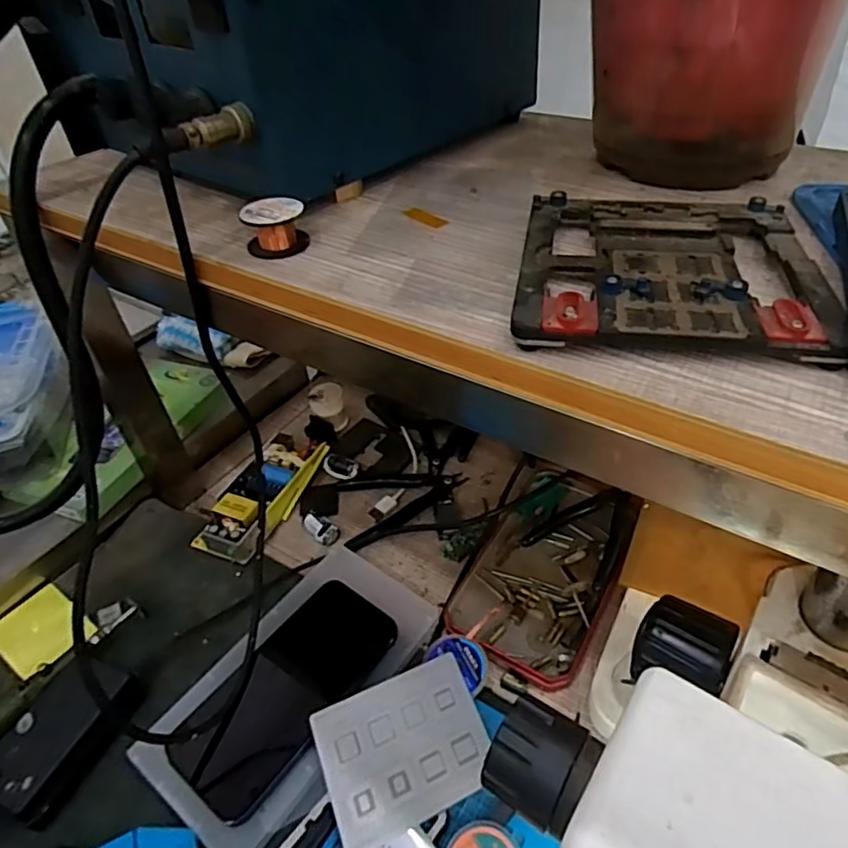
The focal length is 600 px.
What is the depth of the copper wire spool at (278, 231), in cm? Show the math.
Opposite edges: (238, 212), (303, 212)
True span ~ 3.2 cm
Span in the image = 303 - 238 = 65 px
Distance from the camera = focal length * true span / span in the image = 600 * 3.2 / 65 = 29.5 cm
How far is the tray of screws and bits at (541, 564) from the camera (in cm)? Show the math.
Opposite edges: (592, 482), (499, 666)
True span ~ 16.8 cm
Span in the image = sqrt((592 - 499)**2 + (666 - 482)**2) = 206 px
Distance from the camera = focal length * true span / span in the image = 600 * 16.8 / 206 = 48.9 cm
